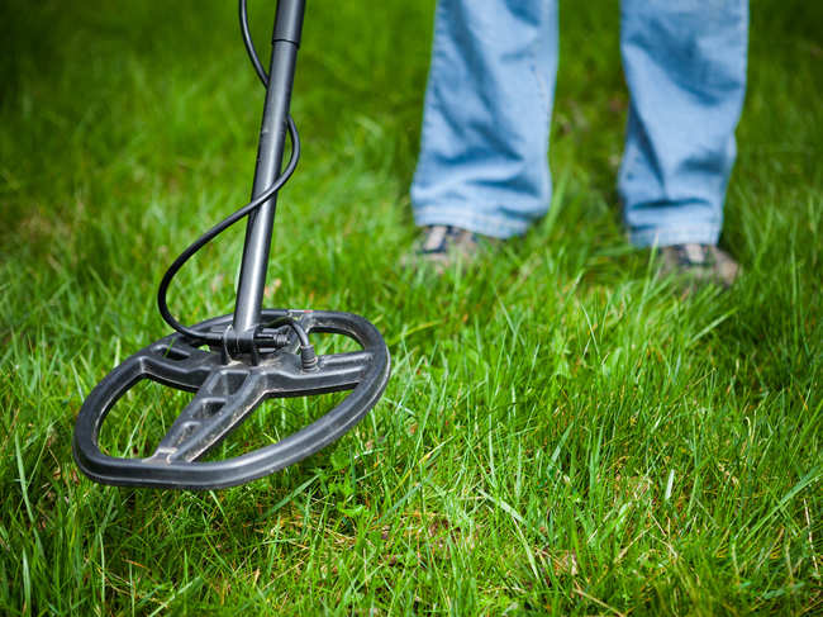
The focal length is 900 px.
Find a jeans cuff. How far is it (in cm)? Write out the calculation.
Pixel: (470, 221)
Endpoints: (414, 213), (526, 229)
Size in pixels = √((526 - 414)² + (229 - 213)²) = 113 px
Actual size ≈ 18.0 cm
Distance = focal length × actual size / size in pixels = 900 × 18.0 / 113 = 143.4 cm
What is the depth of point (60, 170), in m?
1.642
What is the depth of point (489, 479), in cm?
98.8
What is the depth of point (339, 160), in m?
1.777
